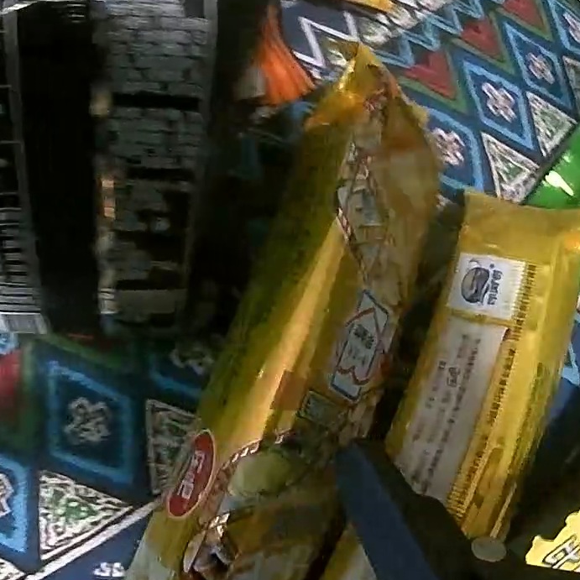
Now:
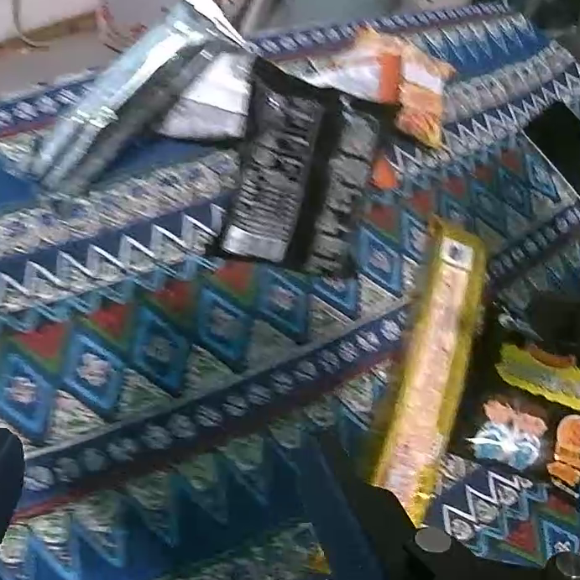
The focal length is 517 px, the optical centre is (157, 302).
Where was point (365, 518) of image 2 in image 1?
on the gripper
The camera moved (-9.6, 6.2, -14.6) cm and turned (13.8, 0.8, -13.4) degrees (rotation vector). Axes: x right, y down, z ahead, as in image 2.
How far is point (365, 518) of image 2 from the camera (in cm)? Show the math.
In image 1: it moves with the camera, so can't triangulate
Depth by eye ≈ 8.0 cm
